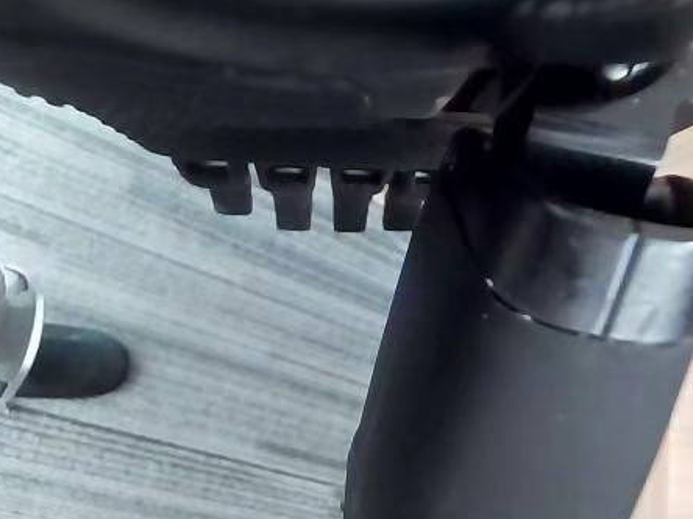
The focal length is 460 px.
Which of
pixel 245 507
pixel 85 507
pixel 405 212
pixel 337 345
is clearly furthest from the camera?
pixel 337 345

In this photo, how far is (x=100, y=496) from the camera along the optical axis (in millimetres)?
455

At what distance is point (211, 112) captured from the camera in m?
0.06

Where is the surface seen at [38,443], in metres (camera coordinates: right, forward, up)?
(-0.297, 0.450, -0.178)

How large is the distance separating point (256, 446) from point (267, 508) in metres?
0.07

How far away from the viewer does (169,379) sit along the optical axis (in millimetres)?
512

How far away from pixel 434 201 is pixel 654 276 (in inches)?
0.85

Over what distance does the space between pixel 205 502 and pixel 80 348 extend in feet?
0.67

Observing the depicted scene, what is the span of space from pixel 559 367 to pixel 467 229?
0.01m

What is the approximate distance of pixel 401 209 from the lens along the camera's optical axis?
0.13 metres

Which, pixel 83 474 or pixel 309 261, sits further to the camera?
pixel 309 261

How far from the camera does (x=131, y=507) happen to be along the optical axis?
0.46 metres

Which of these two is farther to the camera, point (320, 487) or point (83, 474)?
point (320, 487)

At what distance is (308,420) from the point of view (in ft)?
1.82

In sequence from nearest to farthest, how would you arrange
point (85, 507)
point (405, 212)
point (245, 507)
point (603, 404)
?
point (603, 404) → point (405, 212) → point (85, 507) → point (245, 507)

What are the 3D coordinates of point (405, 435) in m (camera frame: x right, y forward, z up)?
(0.006, 0.049, -0.019)

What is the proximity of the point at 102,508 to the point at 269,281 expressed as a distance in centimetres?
29.4

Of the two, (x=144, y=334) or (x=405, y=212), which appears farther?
(x=144, y=334)

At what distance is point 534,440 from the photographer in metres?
0.04

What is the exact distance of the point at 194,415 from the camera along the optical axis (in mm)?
509

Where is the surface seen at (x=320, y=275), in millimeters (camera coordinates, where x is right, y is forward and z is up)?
(-34, 619, -22)

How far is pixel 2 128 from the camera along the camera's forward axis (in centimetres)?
52.7

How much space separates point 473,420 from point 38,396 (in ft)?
1.71
